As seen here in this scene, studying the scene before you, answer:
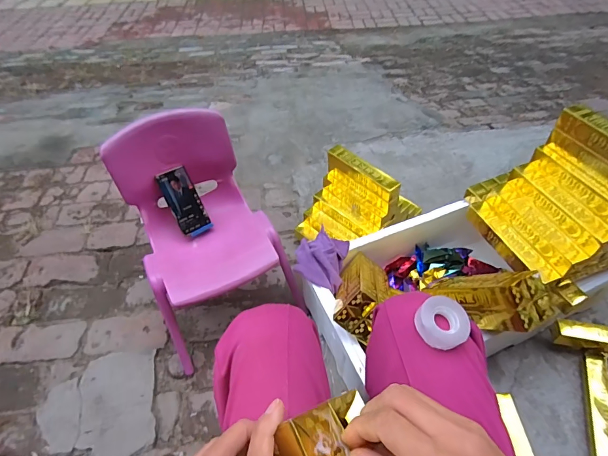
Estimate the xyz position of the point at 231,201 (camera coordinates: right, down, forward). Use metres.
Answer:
(-0.183, -0.067, 0.932)

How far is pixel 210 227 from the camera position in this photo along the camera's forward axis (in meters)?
0.897

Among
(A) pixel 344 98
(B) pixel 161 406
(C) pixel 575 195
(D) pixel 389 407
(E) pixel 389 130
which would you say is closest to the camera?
(D) pixel 389 407

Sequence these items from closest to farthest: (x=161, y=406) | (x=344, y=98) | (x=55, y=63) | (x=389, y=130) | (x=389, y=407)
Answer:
(x=389, y=407) → (x=161, y=406) → (x=389, y=130) → (x=344, y=98) → (x=55, y=63)

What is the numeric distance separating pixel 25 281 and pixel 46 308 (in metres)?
0.117

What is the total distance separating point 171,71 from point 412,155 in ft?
5.280

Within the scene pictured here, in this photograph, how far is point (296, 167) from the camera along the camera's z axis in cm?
135.5

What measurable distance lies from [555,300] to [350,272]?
41.2 centimetres

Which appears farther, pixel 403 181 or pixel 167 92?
pixel 167 92

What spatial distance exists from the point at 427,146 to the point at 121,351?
46.89 inches

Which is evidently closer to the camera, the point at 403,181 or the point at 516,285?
the point at 516,285

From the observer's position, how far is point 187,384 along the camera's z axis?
0.906 metres

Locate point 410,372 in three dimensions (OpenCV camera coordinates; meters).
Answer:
(0.124, 0.168, 0.428)

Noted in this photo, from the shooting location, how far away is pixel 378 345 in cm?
48.5

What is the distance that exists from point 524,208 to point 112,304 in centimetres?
108.6

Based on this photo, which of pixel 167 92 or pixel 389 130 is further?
pixel 167 92

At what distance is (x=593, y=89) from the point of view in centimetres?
153.9

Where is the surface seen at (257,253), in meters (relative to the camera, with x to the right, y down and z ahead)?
(-0.107, 0.058, 0.843)

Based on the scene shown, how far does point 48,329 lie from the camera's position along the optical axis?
100.8 centimetres

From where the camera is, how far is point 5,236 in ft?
3.920

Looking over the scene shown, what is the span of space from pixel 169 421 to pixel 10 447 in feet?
1.179

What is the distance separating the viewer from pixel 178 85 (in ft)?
6.551

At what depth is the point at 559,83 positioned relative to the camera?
163.5 centimetres
